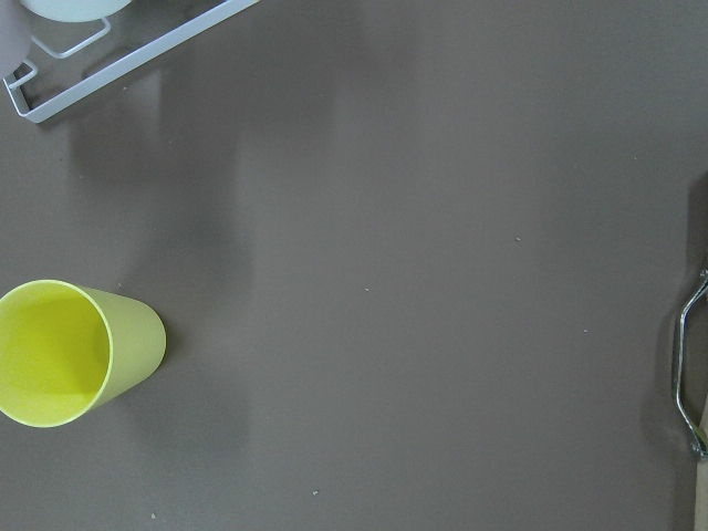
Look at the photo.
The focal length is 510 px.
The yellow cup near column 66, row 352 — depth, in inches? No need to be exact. 12
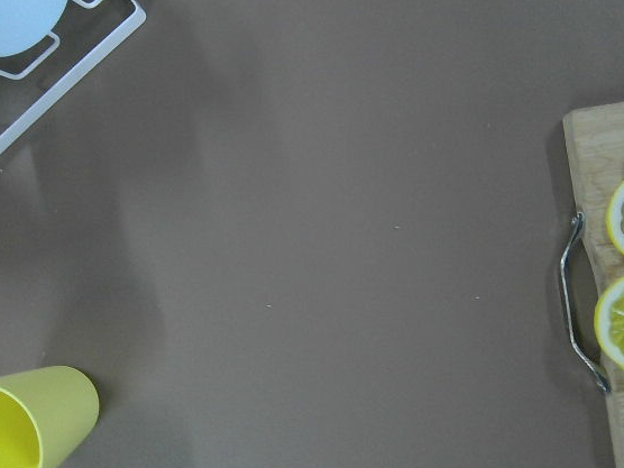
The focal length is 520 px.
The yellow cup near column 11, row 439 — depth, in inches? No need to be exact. 12
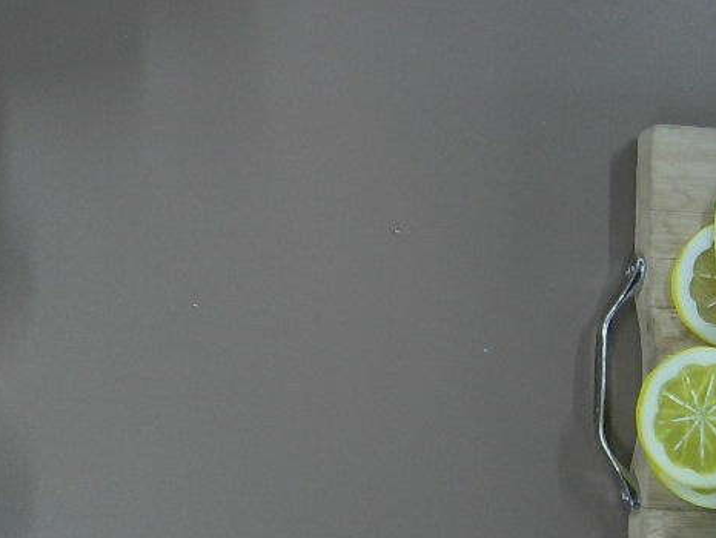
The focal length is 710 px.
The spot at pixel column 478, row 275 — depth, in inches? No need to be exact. 13
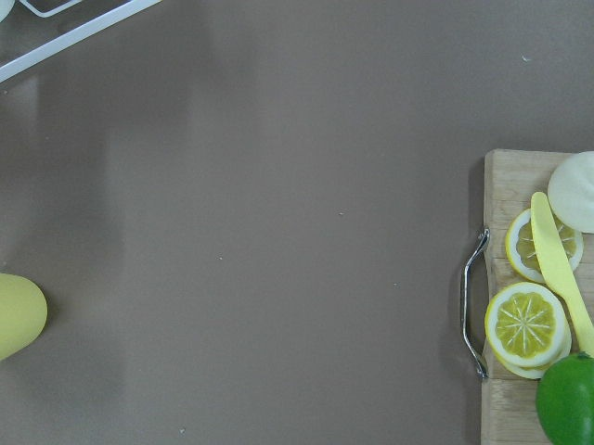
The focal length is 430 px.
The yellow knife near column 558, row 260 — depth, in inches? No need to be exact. 12
